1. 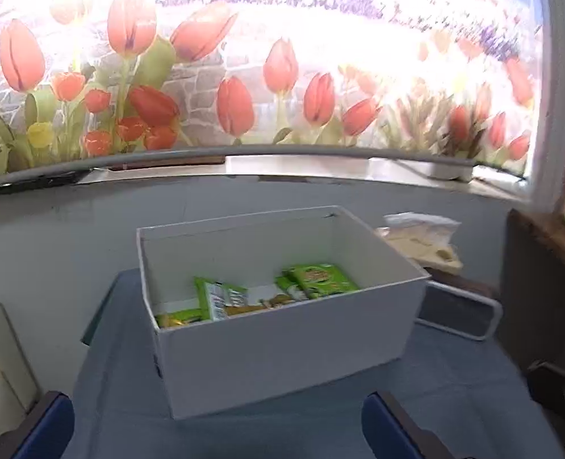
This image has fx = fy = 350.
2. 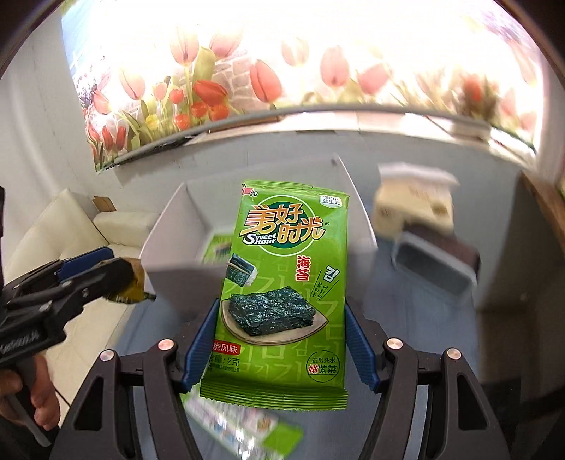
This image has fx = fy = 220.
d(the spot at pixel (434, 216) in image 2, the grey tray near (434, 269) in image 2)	0.078 m
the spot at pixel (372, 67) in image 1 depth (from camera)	0.569 m
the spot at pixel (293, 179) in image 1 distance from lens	0.633 m
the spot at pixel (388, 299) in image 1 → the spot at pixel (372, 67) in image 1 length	0.432 m
